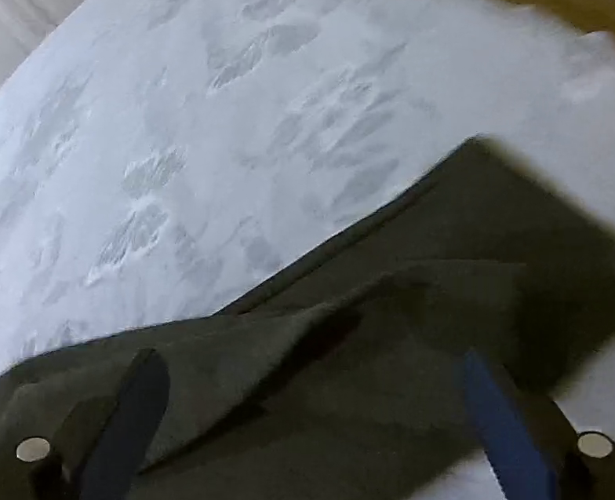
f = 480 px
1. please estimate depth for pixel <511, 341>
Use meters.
0.154 meters
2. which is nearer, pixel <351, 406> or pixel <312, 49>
pixel <351, 406>
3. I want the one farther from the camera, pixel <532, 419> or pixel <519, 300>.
pixel <519, 300>
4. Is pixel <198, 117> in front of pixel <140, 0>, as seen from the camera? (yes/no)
yes
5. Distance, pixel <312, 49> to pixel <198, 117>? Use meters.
0.103 meters
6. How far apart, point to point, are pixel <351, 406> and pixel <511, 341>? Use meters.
0.063 meters
